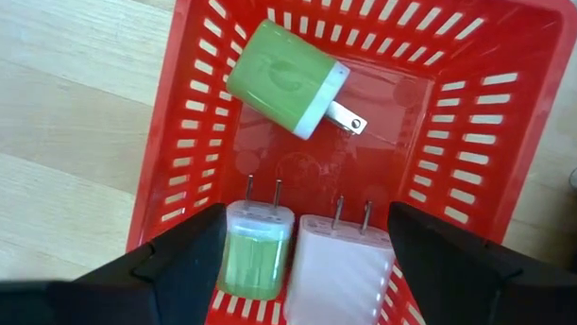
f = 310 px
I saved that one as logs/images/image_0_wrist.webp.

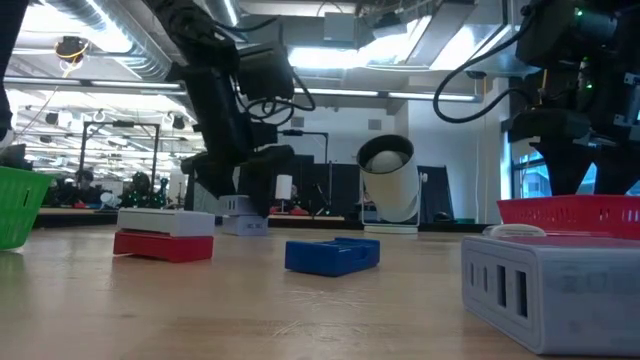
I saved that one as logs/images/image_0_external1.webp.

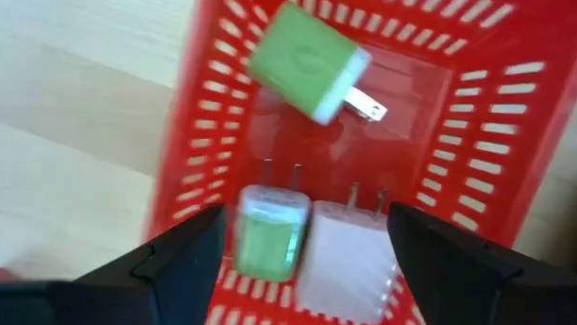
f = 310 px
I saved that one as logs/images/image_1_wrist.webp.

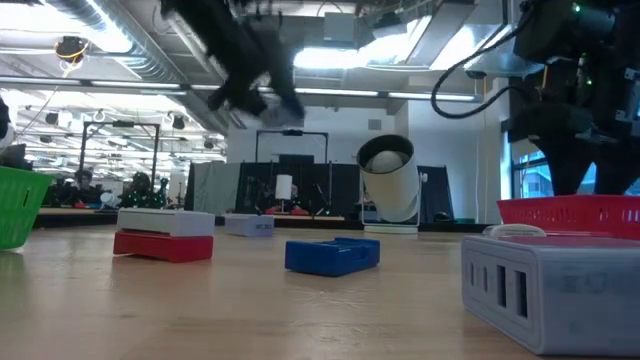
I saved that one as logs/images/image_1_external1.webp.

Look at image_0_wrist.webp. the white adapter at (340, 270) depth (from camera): 12.1 cm.
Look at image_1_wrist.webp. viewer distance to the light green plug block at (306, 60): 11.0 cm.
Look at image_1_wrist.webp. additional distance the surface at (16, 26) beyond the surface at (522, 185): 6.0 cm.
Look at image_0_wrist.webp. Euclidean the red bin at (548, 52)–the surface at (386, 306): 11.0 cm.
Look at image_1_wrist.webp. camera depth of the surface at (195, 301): 7.8 cm.
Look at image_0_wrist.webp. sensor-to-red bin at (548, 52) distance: 8.7 cm.
